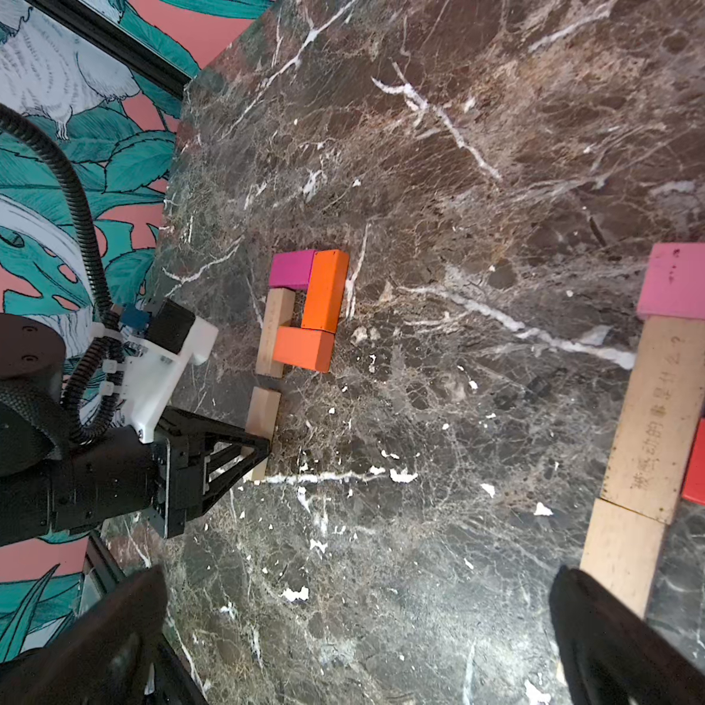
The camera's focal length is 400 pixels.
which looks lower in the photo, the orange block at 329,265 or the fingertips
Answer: the fingertips
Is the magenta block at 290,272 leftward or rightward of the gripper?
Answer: left
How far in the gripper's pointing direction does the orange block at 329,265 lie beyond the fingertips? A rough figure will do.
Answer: 25cm
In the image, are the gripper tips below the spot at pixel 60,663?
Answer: no
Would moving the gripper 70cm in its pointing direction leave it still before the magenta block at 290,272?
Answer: no
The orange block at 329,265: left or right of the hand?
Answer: left
